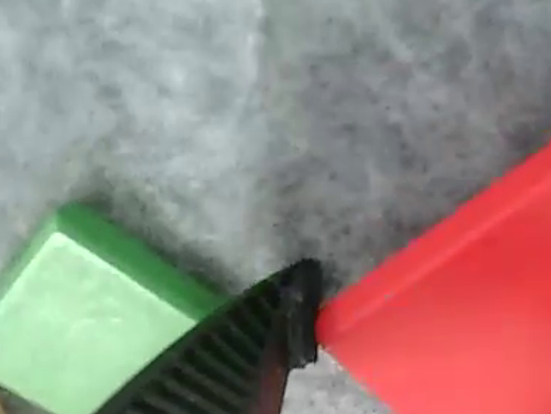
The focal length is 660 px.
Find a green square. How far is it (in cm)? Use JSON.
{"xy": [72, 324], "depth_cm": 11.1}
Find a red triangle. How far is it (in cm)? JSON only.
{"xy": [525, 265], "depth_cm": 10.4}
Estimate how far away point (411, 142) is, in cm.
10.5
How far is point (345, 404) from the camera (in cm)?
12.9
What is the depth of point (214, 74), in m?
0.101
